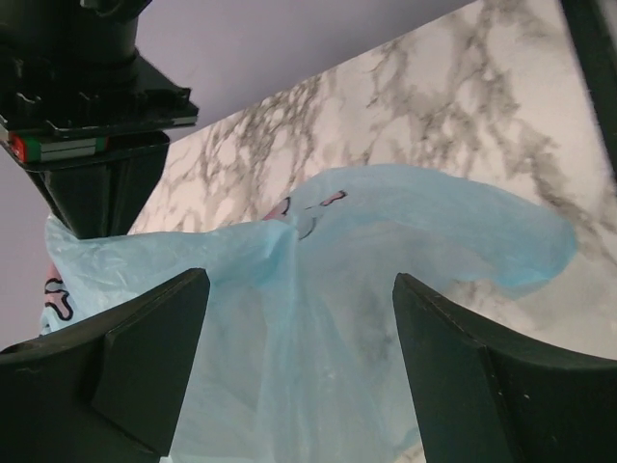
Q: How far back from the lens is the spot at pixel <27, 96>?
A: 12.8 cm.
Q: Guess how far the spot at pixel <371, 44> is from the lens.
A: 50.2 cm.
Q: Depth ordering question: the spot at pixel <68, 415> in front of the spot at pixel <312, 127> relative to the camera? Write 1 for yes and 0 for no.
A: 1
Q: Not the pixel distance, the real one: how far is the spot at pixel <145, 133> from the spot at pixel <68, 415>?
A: 12.8 cm.
